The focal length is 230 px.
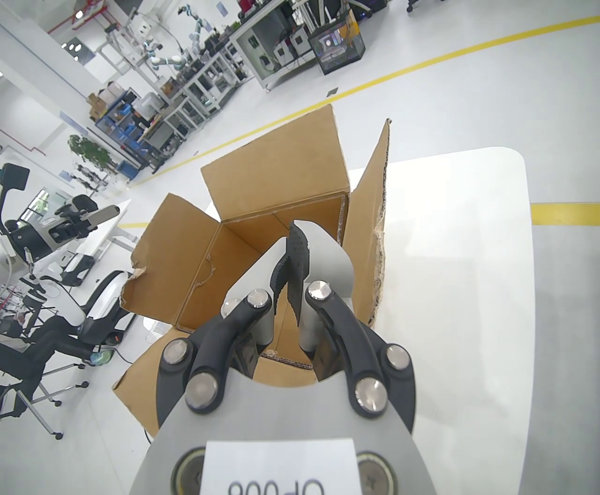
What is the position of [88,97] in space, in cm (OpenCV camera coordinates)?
(-410.9, -278.8, 414.7)

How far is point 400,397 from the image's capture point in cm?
5.9

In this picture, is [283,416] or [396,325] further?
[396,325]

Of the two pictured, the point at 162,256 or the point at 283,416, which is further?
the point at 162,256

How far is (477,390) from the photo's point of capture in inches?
9.90

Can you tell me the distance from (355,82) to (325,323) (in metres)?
2.612

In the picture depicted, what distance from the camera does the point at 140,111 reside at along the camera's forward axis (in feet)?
13.632

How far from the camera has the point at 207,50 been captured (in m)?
4.060

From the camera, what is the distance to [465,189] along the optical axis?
38.7 centimetres

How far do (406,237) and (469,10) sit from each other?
9.336 ft

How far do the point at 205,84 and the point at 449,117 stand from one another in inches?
179.36

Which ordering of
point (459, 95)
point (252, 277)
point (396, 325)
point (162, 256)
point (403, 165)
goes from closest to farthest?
point (252, 277) < point (396, 325) < point (162, 256) < point (403, 165) < point (459, 95)

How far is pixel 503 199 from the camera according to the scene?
341mm

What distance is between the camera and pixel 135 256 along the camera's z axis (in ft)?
1.229

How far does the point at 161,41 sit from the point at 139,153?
8.233 ft

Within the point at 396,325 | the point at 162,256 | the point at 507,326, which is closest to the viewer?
the point at 507,326

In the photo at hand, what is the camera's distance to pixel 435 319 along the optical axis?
31.7 centimetres

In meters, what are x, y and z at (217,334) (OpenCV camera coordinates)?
(-0.025, 0.032, 0.071)

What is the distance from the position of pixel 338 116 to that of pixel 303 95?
94.3 cm

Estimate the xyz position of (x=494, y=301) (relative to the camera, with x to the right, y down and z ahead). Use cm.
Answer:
(27.4, 8.8, 28.7)

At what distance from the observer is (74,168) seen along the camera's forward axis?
4.702 metres

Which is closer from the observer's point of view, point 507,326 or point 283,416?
point 283,416

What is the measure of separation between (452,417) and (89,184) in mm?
6860
